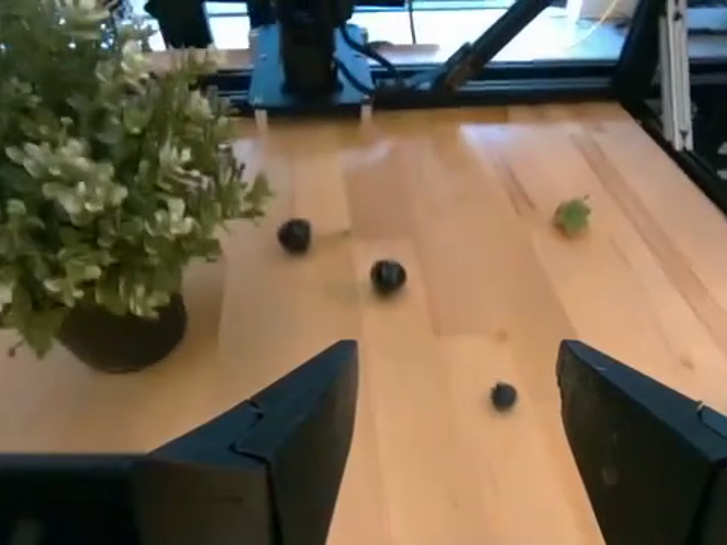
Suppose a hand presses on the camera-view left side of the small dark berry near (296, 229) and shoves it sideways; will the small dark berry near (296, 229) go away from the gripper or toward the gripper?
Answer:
Toward the gripper
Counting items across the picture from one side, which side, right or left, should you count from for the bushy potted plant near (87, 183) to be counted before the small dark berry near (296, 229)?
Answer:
Left
